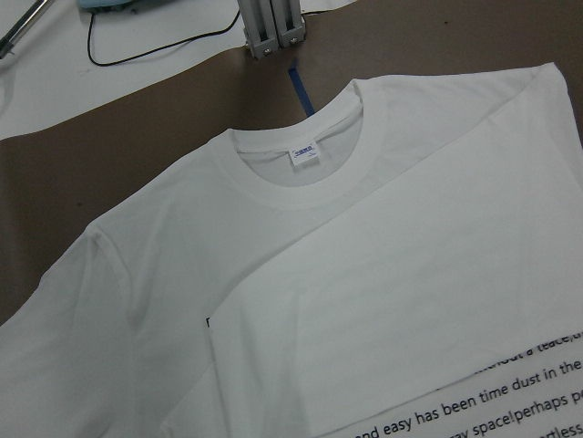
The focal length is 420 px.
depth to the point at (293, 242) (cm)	42
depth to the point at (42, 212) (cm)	47
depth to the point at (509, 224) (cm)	40
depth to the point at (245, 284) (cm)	42
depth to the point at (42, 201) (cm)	48
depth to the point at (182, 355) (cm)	40
